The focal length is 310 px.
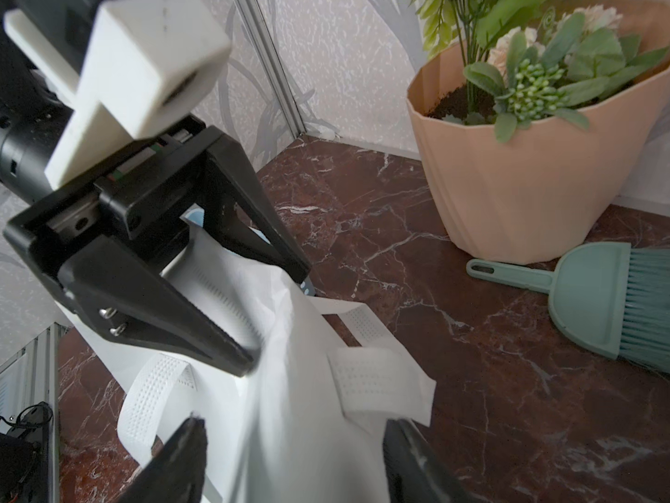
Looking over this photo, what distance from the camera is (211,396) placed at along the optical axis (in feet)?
0.491

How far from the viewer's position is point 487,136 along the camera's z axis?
0.262 metres

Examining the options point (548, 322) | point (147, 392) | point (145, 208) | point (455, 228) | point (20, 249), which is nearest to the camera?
point (20, 249)

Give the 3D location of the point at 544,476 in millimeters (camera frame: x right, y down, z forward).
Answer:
(159, 162, 265)

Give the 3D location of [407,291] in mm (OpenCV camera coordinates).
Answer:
(87, 47, 405)

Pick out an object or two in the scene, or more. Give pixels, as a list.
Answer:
- handle strap [378, 381]

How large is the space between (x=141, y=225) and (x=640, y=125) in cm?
34.3

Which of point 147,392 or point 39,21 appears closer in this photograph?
point 39,21

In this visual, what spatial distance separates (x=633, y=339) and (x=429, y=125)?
0.795ft

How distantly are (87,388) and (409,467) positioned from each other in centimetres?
59.6

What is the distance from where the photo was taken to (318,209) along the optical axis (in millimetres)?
570

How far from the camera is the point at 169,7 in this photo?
7.4 cm

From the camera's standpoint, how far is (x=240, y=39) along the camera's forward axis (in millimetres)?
672

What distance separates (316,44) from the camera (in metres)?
0.614

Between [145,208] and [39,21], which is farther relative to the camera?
[145,208]

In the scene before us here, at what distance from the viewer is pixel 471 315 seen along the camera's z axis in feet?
1.189

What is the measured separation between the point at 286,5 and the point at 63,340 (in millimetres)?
763

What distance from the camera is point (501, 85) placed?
24.7 cm
